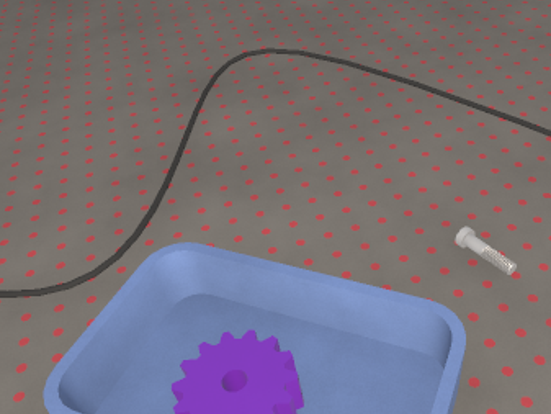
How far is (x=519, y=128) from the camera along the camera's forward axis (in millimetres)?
303

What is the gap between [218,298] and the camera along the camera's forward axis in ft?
0.777

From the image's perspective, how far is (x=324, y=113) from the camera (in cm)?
34.1

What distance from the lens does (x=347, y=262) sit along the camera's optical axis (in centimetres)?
24.5

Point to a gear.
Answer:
(244, 406)

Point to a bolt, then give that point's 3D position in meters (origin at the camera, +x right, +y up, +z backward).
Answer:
(484, 251), at (0.092, -0.019, -0.229)

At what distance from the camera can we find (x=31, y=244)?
287mm

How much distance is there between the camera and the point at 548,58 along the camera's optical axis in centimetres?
35.7

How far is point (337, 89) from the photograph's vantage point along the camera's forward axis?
1.185ft
